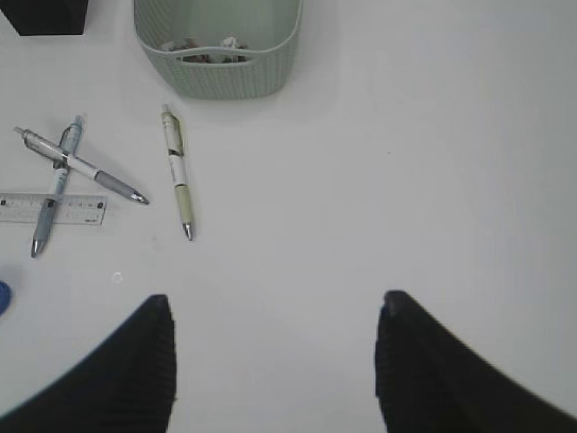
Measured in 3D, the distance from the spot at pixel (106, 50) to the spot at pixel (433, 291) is 421 millimeters.
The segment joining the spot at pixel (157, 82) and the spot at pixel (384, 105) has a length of 238 millimeters.
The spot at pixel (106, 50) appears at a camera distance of 564 millimeters.
